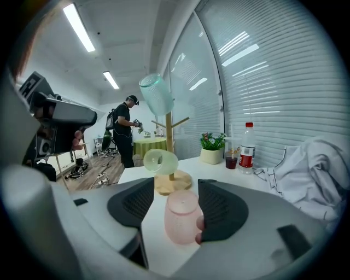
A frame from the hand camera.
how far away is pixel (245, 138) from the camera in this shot 29 centimetres.
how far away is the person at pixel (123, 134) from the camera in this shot 101 centimetres.
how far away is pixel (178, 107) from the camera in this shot 116 centimetres.
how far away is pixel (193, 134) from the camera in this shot 88 centimetres.
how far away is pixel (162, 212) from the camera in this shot 17 centimetres.
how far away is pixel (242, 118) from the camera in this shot 37 centimetres.
